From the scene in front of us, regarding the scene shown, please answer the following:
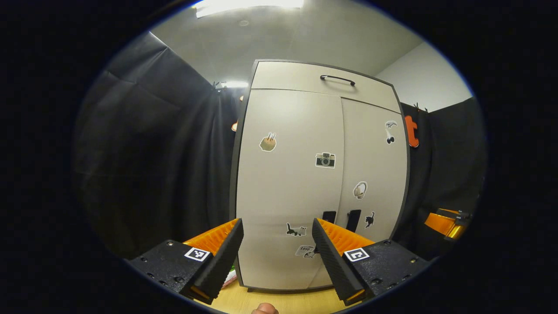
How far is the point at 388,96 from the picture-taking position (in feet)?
0.934

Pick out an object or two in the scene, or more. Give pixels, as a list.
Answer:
- dark bar handle (338, 79)
- cat sticker (296, 230)

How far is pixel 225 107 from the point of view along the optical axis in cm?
65.9

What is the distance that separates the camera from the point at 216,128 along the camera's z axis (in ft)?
2.138

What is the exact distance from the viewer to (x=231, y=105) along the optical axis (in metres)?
0.660
